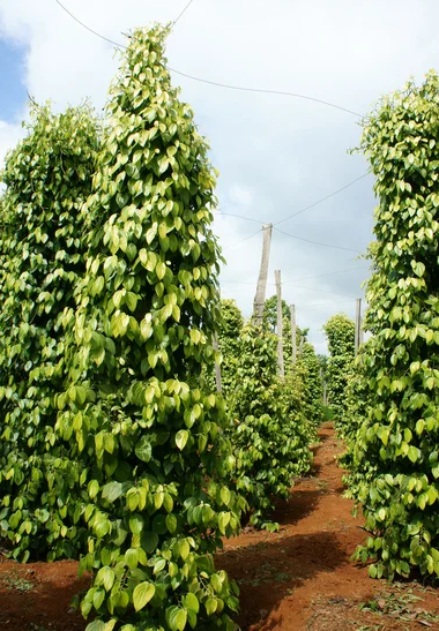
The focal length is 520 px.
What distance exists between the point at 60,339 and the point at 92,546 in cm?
257

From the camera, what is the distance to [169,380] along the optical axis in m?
3.15

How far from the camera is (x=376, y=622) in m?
3.67

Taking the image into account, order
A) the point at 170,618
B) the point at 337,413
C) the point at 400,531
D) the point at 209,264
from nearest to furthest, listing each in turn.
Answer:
the point at 170,618 → the point at 209,264 → the point at 400,531 → the point at 337,413

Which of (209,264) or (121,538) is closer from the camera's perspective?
(121,538)

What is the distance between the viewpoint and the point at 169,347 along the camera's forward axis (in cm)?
328

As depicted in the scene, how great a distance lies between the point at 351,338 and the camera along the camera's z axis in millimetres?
22101

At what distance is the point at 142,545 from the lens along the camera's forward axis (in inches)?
119

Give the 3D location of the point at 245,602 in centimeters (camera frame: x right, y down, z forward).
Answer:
(21, 230, 408)

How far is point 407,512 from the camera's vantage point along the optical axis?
14.3 ft

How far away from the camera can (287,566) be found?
15.8 ft

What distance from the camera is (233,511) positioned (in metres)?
3.36

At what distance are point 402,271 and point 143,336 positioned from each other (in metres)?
2.61

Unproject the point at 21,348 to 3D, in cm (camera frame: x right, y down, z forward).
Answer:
(-204, 35, 534)

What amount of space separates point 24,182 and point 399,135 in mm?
3885

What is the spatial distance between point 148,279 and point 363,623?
288 cm

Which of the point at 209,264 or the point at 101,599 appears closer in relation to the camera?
the point at 101,599

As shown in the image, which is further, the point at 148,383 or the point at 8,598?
the point at 8,598

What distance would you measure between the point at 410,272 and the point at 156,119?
2612mm

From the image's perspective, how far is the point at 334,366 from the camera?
21.3 metres

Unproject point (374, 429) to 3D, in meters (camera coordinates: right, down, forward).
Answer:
(1.38, 1.02, 4.55)

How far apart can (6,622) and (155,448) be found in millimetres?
1762

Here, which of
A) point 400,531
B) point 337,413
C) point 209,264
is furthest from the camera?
point 337,413
